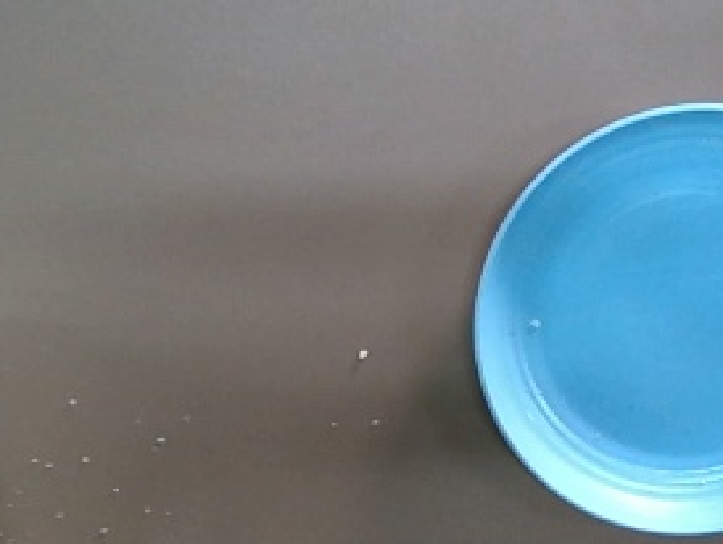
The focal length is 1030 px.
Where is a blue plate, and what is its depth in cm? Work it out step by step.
Location: (700, 307)
Edge pixels: (696, 106), (696, 532)
Size in the image = 532 − 106 = 426 px
True size ≈ 19.7 cm
Distance from the camera = focal length × true size ÷ size in the image = 1030 × 19.7 ÷ 426 = 47.6 cm
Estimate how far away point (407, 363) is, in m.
0.475
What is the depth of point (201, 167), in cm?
44.9
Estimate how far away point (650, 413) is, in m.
0.482
